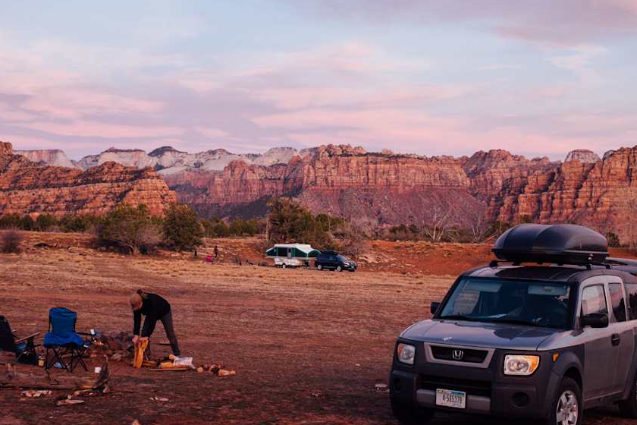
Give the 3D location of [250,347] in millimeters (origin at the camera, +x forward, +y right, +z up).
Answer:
(17728, -1510, -2987)

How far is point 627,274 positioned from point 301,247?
166 ft

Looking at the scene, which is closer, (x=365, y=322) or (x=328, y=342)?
(x=328, y=342)

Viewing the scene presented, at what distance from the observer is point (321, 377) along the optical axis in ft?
46.0

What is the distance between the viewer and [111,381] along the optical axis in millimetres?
12556

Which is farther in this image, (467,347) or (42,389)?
(42,389)

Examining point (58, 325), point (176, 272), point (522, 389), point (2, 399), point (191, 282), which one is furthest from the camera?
point (176, 272)

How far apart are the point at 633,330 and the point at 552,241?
188 cm

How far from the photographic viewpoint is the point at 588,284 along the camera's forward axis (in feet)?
34.2

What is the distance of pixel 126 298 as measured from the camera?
3012cm

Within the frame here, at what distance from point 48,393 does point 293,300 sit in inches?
843

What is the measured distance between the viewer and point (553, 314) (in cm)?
1001

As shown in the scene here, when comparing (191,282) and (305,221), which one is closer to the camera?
(191,282)

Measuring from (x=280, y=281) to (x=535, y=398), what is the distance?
1373 inches

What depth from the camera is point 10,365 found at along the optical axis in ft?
42.1

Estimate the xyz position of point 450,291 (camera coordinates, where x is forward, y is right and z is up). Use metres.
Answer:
(10.87, 1.77, -1.05)

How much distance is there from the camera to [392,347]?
19095 mm

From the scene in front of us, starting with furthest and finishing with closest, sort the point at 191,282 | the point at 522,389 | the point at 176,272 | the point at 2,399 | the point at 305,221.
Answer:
1. the point at 305,221
2. the point at 176,272
3. the point at 191,282
4. the point at 2,399
5. the point at 522,389

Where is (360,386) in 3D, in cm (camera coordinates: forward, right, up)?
(1322, 68, -285)

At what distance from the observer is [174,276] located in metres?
44.1

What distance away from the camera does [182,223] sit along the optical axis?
68.2 metres

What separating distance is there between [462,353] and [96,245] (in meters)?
63.0

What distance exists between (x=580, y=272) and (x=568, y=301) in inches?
25.8
